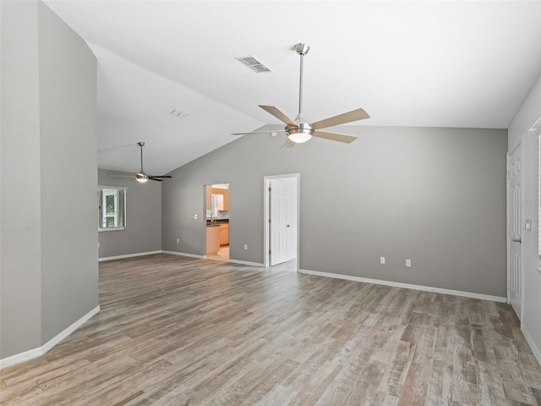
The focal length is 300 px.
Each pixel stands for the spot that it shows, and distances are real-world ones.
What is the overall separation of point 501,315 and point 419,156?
2.59 metres

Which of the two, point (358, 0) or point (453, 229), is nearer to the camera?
point (358, 0)

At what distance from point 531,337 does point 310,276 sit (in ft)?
11.6

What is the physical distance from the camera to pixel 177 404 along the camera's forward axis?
2076 mm

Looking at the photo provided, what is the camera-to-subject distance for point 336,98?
4.16m

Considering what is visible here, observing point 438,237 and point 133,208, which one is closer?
point 438,237

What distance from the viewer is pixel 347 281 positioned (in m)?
5.65

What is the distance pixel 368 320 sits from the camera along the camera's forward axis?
371 centimetres

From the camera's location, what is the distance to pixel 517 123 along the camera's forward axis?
366 centimetres

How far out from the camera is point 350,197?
227 inches

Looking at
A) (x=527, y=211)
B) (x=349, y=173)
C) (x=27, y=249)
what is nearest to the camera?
(x=27, y=249)

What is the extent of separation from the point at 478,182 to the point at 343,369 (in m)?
3.77

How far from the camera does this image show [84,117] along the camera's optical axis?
350 cm

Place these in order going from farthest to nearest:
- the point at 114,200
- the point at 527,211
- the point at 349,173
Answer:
1. the point at 114,200
2. the point at 349,173
3. the point at 527,211

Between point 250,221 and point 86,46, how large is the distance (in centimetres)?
467

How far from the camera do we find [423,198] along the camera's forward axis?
5066 millimetres

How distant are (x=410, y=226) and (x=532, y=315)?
235cm

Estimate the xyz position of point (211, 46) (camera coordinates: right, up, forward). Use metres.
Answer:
(-0.61, 1.61, 3.10)

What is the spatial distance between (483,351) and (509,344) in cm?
37

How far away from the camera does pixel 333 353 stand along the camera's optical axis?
2824mm

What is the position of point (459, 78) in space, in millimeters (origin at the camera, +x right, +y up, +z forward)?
(1869, 1233, 2969)

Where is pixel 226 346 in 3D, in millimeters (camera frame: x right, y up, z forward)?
(-438, -1414, 2961)

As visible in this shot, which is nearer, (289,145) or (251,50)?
(251,50)
